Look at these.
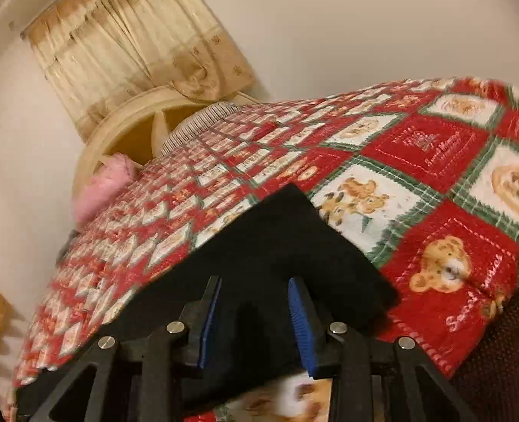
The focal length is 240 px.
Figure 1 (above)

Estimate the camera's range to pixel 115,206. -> Roughly 1.133 metres
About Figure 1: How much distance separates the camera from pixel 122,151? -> Roughly 1.657 metres
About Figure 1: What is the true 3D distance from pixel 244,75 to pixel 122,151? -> Roughly 1.179 metres
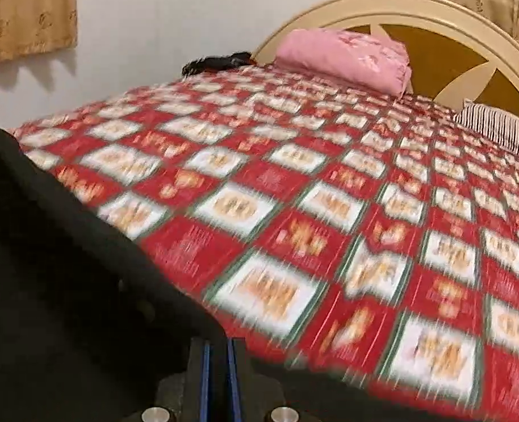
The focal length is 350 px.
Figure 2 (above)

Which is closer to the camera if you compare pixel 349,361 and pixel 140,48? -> Pixel 349,361
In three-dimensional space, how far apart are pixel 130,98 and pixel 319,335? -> Roughly 0.821 metres
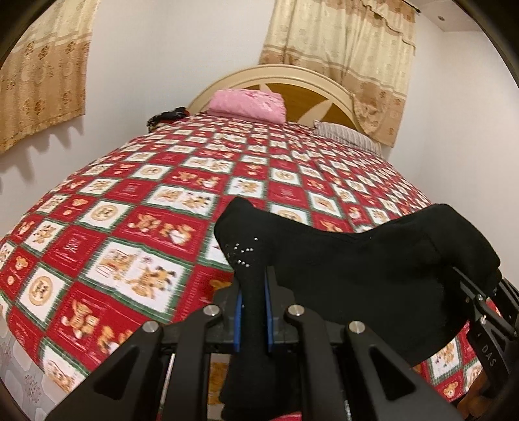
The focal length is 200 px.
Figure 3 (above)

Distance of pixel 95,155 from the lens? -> Roughly 1.144 metres
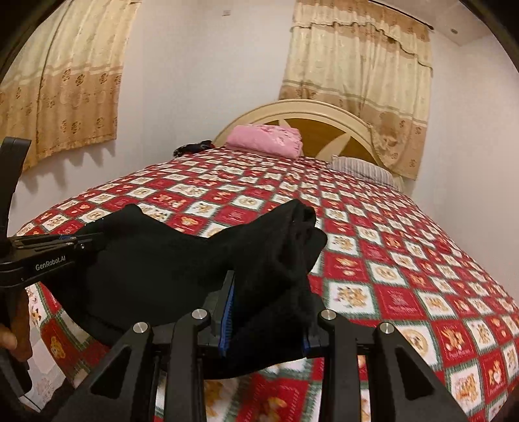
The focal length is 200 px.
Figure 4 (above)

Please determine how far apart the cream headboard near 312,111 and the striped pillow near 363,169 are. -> Roughly 0.716 metres
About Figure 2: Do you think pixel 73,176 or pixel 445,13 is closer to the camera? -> Pixel 73,176
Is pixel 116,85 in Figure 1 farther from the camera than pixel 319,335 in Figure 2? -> Yep
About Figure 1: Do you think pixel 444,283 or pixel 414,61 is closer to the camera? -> Pixel 444,283
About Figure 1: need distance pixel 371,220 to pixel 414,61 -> Roughly 1.351 metres
